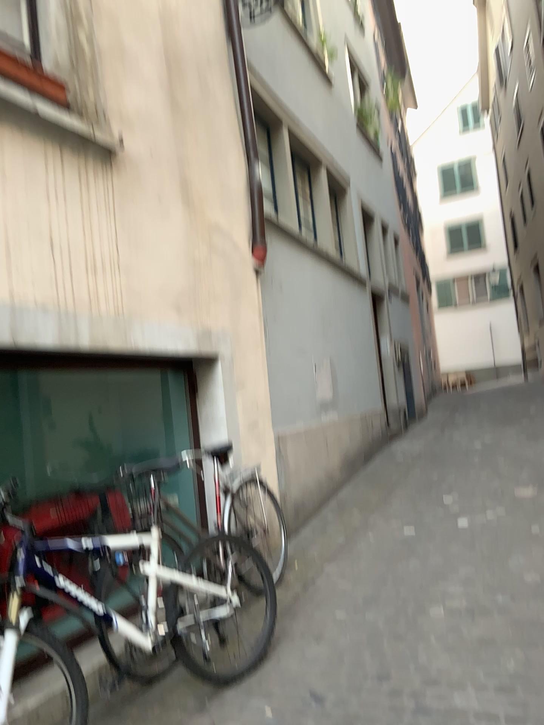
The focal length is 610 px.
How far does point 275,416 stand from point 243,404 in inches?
23.1

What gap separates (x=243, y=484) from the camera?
399cm

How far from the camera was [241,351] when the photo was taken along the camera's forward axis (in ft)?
14.2

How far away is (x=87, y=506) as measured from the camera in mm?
2832

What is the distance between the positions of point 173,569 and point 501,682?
168cm

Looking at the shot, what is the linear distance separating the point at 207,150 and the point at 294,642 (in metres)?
3.14

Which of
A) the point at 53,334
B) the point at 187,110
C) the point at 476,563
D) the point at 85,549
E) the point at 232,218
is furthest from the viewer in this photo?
the point at 232,218

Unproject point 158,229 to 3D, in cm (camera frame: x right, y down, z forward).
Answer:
(-66, -76, 354)

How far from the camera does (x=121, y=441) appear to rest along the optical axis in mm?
4086

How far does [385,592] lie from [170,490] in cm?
146

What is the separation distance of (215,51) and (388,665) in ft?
14.0

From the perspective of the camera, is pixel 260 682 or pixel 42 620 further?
pixel 260 682

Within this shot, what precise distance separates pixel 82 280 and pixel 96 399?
4.13ft

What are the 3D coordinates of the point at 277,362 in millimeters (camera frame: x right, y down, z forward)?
(37, 17, 4969)

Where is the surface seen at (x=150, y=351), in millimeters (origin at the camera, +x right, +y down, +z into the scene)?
(-680, -51, 3371)

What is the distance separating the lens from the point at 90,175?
308 cm

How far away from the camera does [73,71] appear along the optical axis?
314 centimetres

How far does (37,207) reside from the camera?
2.74m

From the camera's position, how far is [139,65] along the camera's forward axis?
356cm

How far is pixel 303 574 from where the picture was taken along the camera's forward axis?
3893 mm

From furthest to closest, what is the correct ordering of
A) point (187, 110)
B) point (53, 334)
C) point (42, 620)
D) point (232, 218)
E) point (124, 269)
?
point (232, 218), point (187, 110), point (124, 269), point (53, 334), point (42, 620)

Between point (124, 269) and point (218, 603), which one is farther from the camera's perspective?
point (124, 269)

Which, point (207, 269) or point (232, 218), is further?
point (232, 218)
